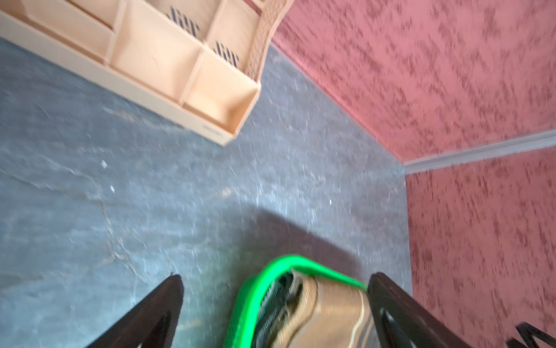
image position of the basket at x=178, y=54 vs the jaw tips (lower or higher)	higher
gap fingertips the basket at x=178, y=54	0.279 m
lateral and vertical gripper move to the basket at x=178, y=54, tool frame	left 0.127 m; up 0.101 m
